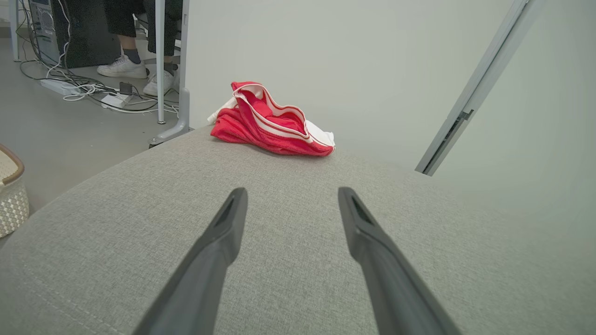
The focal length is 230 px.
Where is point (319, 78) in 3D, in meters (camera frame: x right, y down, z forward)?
(0.075, -0.339, 0.783)

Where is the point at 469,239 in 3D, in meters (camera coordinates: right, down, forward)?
(0.232, 0.083, 0.302)

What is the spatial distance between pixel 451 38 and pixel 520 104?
289 millimetres

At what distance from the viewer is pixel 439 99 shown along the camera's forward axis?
712 millimetres

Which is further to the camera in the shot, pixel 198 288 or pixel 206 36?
pixel 206 36

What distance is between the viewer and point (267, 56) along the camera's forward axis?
31.32 inches

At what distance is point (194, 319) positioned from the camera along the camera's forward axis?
0.058 meters

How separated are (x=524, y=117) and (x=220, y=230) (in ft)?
3.110

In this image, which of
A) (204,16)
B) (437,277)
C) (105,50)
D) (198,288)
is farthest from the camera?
(105,50)

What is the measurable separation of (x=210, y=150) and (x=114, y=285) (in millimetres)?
213

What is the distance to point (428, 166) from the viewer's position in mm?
832

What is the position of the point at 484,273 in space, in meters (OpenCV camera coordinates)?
(0.214, 0.109, 0.254)

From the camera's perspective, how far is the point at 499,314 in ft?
0.708

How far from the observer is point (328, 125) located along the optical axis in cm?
84.3

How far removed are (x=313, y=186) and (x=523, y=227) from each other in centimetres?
39.1

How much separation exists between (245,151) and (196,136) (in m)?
0.098

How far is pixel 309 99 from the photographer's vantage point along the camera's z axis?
0.822m

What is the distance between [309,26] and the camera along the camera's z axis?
2.362 ft

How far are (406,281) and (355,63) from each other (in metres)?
0.794

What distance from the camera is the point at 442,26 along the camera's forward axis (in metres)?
0.629

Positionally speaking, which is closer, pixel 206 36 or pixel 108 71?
pixel 206 36

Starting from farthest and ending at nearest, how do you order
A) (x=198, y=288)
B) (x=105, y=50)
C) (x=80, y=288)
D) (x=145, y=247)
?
(x=105, y=50), (x=145, y=247), (x=80, y=288), (x=198, y=288)

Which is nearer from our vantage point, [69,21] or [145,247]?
[145,247]
